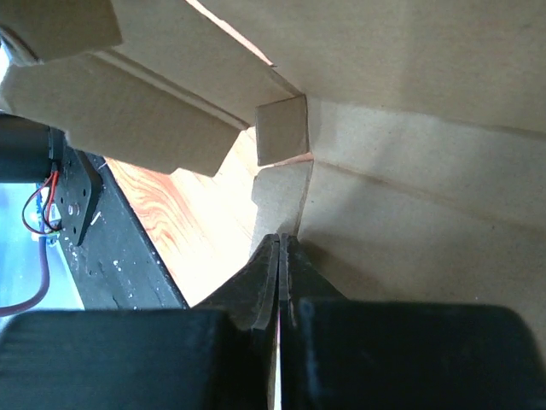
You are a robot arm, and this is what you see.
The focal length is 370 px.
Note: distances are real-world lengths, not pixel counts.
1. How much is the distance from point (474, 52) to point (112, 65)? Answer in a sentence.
distance from point (474, 52) to point (112, 65) is roughly 9.0 cm
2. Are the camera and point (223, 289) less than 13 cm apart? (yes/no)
Yes.
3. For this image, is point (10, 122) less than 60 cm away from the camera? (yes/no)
Yes.
